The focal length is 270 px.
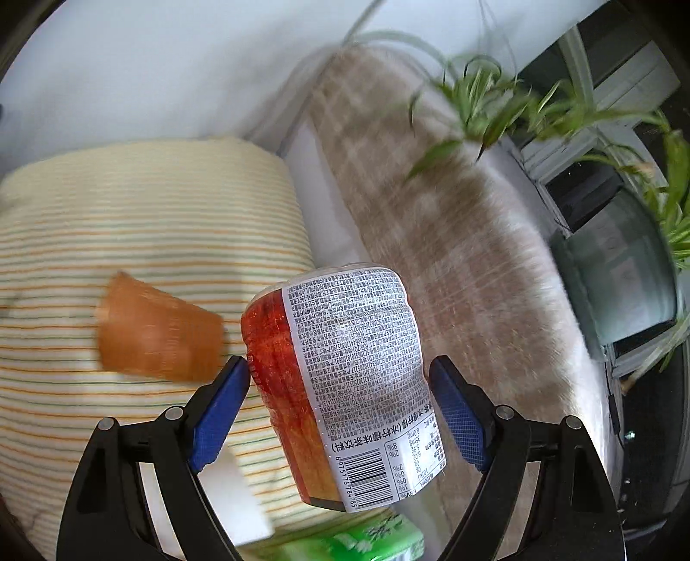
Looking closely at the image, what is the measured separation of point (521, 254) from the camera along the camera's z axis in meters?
0.11

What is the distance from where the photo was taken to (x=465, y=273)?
13.5 centimetres

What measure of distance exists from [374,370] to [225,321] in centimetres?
14.2

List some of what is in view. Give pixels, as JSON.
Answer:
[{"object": "red plastic cup", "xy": [161, 331]}]

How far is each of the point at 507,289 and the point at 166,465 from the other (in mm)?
153

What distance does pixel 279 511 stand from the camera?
138 mm

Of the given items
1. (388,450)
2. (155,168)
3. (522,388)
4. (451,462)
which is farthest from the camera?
(155,168)

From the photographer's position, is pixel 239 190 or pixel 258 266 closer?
pixel 258 266

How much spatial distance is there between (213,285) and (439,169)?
18.4 centimetres

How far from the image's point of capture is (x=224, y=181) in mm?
246

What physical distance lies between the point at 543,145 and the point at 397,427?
2.841ft

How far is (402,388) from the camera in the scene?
0.295ft

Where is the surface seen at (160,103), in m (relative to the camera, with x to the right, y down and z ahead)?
(-0.223, -0.227, 0.210)

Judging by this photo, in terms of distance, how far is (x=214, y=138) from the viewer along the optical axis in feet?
0.88

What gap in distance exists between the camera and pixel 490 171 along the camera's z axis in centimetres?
11.6

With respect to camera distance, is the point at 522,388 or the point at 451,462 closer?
the point at 522,388

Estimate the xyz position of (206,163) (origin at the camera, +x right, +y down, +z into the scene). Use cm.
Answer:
(-14.8, -13.6, 24.3)

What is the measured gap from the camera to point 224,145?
270mm
